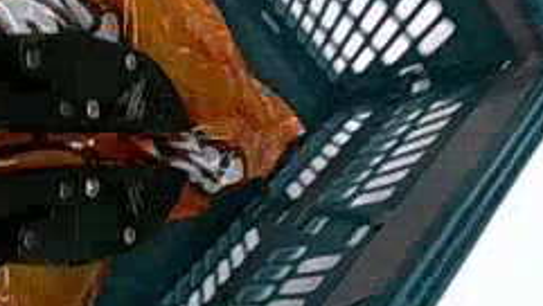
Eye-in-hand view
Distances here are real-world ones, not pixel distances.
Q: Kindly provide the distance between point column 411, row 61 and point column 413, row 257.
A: 11.2 centimeters
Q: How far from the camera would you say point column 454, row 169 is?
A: 14.5 centimeters
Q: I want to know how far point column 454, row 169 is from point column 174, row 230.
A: 15.0 centimeters
